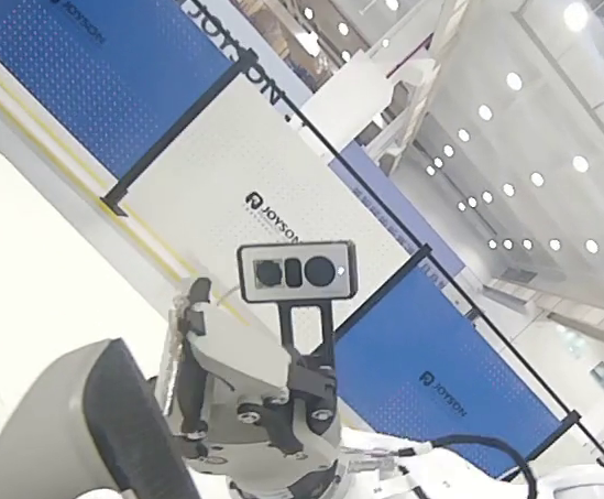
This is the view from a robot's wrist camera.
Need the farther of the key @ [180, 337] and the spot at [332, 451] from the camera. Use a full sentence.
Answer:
Of the key @ [180, 337] and the spot at [332, 451], the camera is farther from the spot at [332, 451].
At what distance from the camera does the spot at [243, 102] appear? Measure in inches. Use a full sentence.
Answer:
The camera is separated from the spot at [243, 102] by 119.2 inches.
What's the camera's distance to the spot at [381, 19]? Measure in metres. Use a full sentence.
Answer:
Relative to the camera, the spot at [381, 19] sits at a depth of 7.497 metres.
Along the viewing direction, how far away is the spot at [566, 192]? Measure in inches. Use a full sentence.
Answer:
Measured from the camera, the spot at [566, 192] is 278.7 inches away.
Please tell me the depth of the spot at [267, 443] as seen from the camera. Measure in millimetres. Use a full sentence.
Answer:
The spot at [267, 443] sits 229 millimetres from the camera.
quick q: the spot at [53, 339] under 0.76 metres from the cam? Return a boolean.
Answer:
True
